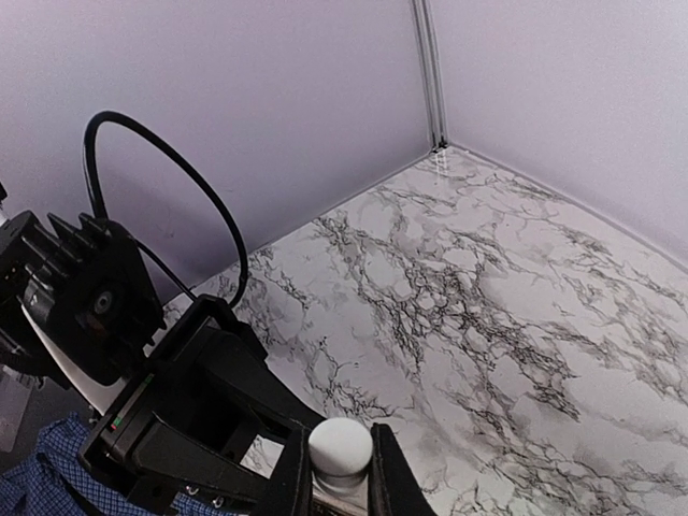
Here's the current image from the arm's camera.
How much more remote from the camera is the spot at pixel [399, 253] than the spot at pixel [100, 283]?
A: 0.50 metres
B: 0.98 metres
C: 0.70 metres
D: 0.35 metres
A
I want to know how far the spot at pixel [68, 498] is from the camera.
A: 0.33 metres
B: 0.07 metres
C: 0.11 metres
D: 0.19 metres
A
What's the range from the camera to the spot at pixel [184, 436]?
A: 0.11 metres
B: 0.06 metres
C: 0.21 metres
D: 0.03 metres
A
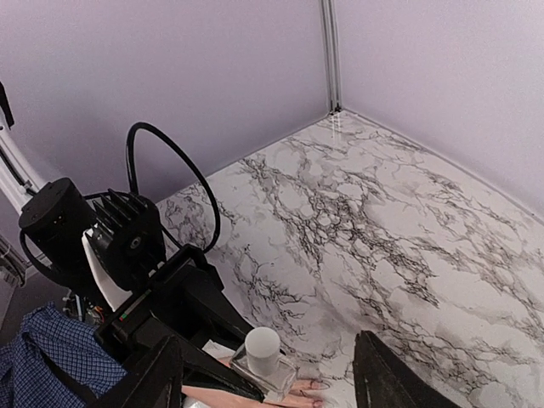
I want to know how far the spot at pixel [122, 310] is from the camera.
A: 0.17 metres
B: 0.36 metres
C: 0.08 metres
A
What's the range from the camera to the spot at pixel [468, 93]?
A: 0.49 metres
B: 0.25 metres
A
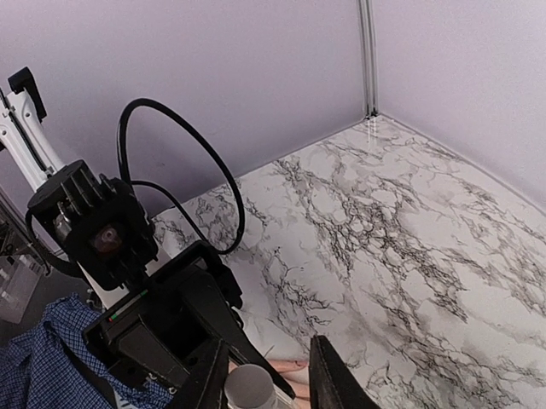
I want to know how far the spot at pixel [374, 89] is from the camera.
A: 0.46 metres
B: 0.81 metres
B
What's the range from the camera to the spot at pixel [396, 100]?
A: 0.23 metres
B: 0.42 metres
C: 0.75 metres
C
